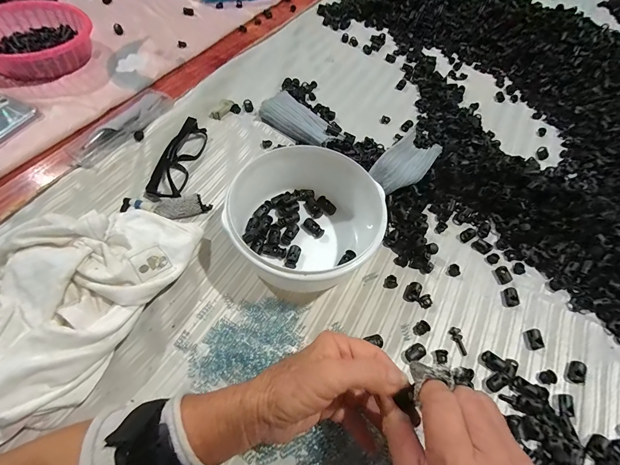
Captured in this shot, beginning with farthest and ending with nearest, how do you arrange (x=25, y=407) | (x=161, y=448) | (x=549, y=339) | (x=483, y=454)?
(x=549, y=339) → (x=25, y=407) → (x=161, y=448) → (x=483, y=454)

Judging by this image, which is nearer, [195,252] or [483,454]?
[483,454]

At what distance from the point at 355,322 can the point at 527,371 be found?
18.3cm

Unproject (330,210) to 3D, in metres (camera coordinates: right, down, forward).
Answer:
(0.026, -0.028, 0.388)

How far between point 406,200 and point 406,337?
0.564ft

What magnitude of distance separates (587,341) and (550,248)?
0.361 ft

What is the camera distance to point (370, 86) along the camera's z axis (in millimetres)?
563

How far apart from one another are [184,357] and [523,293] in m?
0.382

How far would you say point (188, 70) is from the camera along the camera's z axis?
1.812ft

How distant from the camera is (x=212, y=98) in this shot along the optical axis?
0.495 m

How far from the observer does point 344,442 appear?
0.877 ft

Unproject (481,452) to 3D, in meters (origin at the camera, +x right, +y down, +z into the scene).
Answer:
(0.095, 0.123, 0.172)

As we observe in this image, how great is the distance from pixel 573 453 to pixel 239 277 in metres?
0.356

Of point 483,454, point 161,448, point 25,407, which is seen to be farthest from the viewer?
point 25,407

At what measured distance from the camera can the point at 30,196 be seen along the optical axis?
38.6 cm

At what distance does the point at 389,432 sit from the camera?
21.1 centimetres

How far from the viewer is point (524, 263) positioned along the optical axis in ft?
1.257

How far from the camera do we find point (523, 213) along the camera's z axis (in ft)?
1.307

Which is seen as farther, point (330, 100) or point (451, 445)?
point (330, 100)

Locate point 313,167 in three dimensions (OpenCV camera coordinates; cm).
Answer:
(0.3, -7.9, 37.0)

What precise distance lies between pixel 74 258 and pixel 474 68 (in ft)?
2.377

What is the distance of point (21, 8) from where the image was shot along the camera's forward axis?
593 mm

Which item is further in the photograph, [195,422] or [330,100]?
[330,100]
